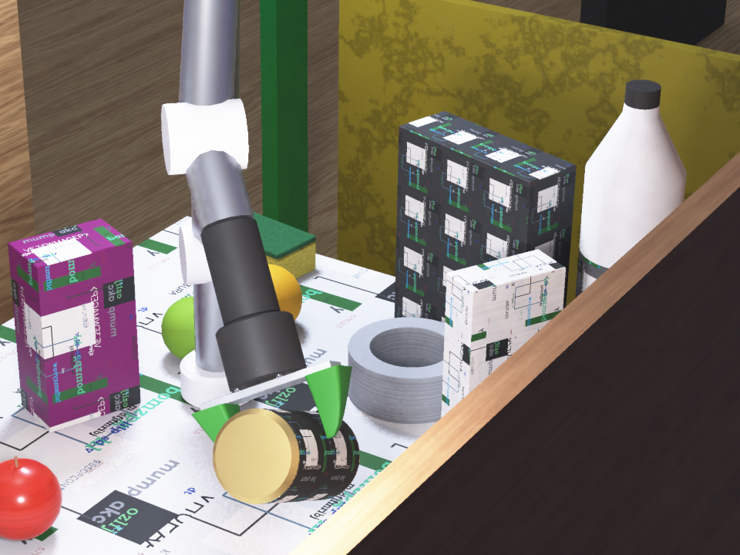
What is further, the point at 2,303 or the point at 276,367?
the point at 2,303

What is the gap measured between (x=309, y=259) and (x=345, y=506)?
1.109m

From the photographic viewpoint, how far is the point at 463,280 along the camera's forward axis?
1.458m

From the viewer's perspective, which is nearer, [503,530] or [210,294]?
[503,530]

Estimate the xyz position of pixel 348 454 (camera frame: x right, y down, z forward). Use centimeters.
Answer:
(-1.6, 13.0, 129.4)

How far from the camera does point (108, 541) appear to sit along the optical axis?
1436mm

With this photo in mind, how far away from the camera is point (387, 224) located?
227.5 centimetres

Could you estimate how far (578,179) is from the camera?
209.5 centimetres

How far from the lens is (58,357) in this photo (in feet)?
5.097

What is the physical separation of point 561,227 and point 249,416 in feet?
1.606

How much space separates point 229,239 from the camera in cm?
128.4

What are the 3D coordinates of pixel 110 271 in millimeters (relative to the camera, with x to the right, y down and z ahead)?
(-228, -5, 1551)

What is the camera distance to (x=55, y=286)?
4.996 feet

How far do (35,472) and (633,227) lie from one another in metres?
0.545

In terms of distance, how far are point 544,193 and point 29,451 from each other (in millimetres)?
510

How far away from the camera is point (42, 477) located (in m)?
1.417

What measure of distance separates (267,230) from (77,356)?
0.358 m

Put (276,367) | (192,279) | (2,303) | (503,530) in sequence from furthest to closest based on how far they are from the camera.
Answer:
1. (2,303)
2. (192,279)
3. (276,367)
4. (503,530)

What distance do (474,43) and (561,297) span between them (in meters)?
0.674

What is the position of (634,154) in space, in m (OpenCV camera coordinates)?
(0.226, -0.105, 1.506)

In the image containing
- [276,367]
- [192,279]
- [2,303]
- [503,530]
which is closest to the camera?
[503,530]

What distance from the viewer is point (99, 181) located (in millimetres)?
3807
